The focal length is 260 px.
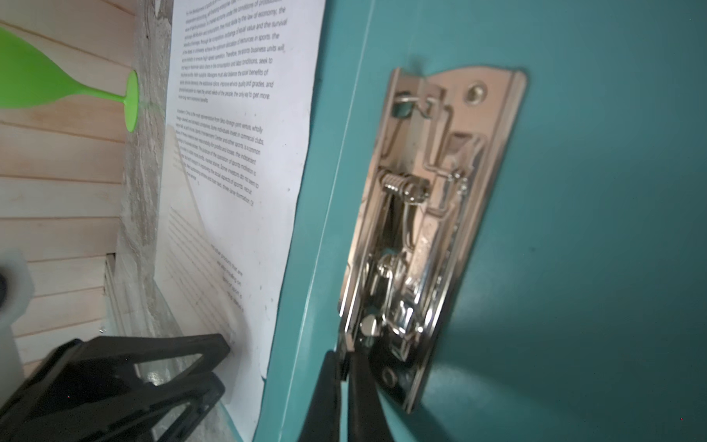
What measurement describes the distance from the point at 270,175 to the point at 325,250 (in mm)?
51

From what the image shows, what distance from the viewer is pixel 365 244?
0.089 m

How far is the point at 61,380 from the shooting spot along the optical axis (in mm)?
127

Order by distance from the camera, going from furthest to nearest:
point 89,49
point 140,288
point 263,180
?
point 89,49 → point 140,288 → point 263,180

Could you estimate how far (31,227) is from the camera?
1.261ft

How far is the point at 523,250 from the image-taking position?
69 mm

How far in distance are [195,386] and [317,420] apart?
0.101 meters

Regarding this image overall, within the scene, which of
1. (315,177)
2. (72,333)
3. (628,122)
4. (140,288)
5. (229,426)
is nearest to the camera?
(628,122)

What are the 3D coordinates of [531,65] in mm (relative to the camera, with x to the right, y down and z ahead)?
(43, -35, 66)

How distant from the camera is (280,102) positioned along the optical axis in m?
0.127

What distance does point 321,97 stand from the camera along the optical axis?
10.9cm

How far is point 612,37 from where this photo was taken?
57 mm

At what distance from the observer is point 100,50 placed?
1.162ft

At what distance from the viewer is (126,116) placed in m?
0.337

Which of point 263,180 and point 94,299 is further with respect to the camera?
point 94,299

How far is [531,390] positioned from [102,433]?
0.537 feet

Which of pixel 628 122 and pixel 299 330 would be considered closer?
pixel 628 122

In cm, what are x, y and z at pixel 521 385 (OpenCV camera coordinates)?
(4.2, 3.9, 7.0)

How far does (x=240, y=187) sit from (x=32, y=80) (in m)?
0.312

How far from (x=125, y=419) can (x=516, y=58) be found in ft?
0.631

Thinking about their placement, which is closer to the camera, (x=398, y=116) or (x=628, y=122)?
(x=628, y=122)

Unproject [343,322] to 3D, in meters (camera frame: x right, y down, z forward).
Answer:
(-0.004, 0.034, 0.096)

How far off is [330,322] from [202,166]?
0.496ft
